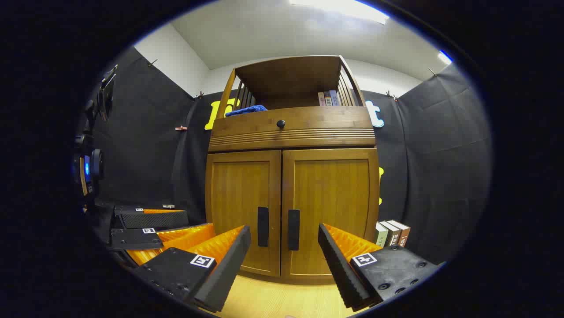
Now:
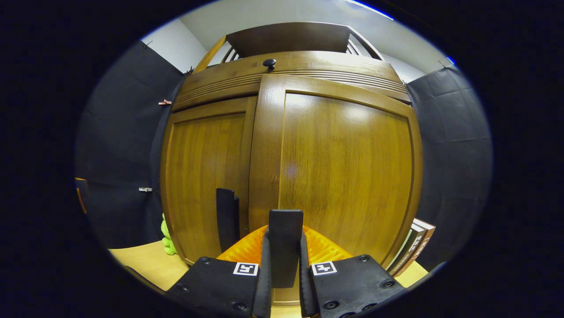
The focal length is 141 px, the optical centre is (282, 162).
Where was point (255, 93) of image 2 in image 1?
[274, 148]
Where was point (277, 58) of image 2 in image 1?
[285, 117]
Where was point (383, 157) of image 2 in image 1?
[350, 187]
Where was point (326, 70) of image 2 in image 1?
[318, 128]
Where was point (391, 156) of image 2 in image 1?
[355, 185]
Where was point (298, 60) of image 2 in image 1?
[299, 119]
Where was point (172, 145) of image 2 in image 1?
[215, 179]
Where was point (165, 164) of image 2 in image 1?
[209, 192]
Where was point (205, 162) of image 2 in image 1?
[244, 192]
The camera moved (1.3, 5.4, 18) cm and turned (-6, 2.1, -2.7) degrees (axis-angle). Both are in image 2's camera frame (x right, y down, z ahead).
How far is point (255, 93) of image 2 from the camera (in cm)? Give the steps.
Match in image 1: (274, 148)
Lens distortion: too large to triangulate
Depth ≈ 23.4 cm
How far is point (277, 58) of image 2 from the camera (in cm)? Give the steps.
Match in image 1: (285, 117)
Lens distortion: too large to triangulate
Depth ≈ 23.6 cm
